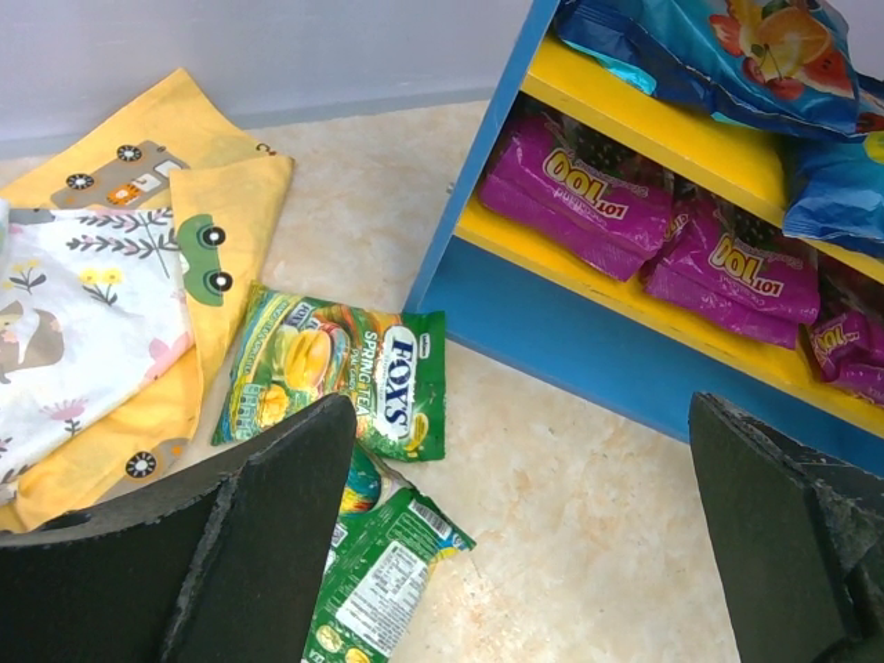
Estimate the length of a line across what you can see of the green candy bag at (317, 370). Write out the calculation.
True span ≈ 16.4 cm
Edge pixels: (235, 363), (444, 381)
Span in the image = √((444 − 235)² + (381 − 363)²) = 210 px
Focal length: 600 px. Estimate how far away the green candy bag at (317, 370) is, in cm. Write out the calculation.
Depth = focal length × true span / span in the image = 600 × 16.4 / 210 = 46.9 cm
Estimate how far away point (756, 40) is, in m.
0.349
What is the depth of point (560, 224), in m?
0.425
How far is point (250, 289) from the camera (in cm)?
48.6
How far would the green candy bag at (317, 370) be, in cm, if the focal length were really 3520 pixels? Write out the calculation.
Depth = focal length × true span / span in the image = 3520 × 16.4 / 210 = 274.9 cm
